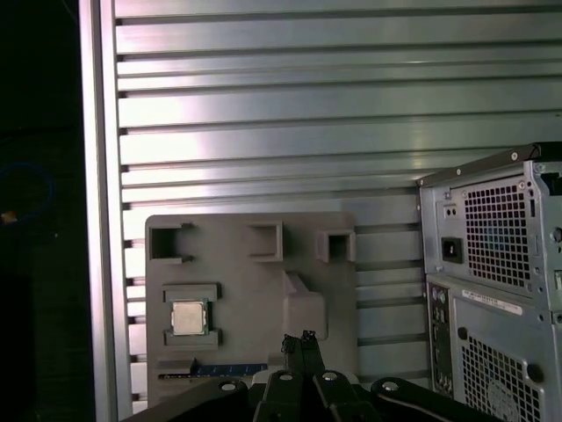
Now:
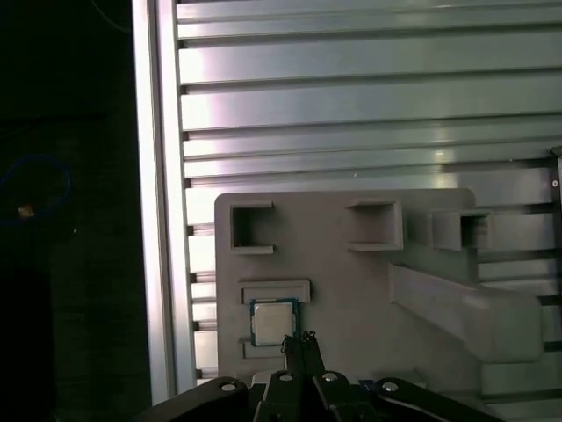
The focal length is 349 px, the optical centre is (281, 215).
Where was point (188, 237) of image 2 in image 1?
[124, 250]
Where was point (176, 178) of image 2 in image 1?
[115, 204]
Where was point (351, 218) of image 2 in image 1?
[254, 235]
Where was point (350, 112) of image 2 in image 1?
[256, 149]
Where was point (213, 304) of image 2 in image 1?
[144, 303]
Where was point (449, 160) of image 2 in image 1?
[335, 188]
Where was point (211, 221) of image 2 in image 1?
[143, 237]
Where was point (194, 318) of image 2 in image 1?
[129, 314]
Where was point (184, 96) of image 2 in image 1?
[123, 136]
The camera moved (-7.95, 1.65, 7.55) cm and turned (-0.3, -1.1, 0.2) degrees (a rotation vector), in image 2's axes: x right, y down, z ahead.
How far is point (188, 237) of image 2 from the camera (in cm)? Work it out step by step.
Match in image 1: (124, 250)
Lens distortion: small
Without the rotation = (124, 250) rotated by (0.3, 1.1, -0.2) degrees = (132, 248)
Disparity in x = 132 - 188 = -56 px
Pixels from centre = 132 - 281 = -149 px
Depth = (focal length * move right - pixels from centre * move ahead) / disparity = (349 * (-7.95) - (-149) * 7.55) / (-56) = (-2774.55 - (-1124.95)) / (-56) = -1649.6 / (-56) = 29.5 cm
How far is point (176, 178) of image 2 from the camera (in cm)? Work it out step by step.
Match in image 1: (115, 204)
Lens distortion: small
Without the rotation = (115, 204) rotated by (0.3, 1.1, -0.2) degrees = (123, 203)
Disparity in x = 123 - 176 = -53 px
Pixels from centre = 123 - 281 = -158 px
Depth = (focal length * move right - pixels from centre * move ahead) / disparity = (349 * (-7.95) - (-158) * 7.55) / (-53) = (-2774.55 - (-1192.9)) / (-53) = -1581.65 / (-53) = 29.8 cm
